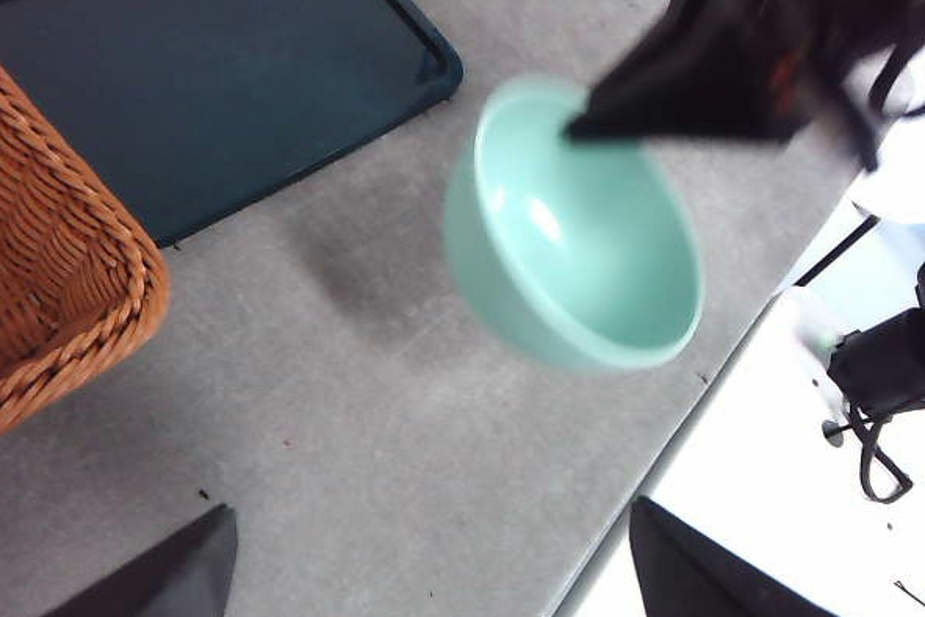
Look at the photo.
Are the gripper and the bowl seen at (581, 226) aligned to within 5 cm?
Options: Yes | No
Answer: No
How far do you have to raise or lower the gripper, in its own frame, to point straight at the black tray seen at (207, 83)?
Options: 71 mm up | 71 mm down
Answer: 71 mm up
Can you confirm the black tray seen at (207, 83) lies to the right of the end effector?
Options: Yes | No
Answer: No
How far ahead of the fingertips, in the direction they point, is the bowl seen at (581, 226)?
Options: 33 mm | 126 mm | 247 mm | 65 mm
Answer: 247 mm
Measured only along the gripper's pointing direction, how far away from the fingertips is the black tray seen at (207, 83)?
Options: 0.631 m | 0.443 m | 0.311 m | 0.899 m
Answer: 0.311 m
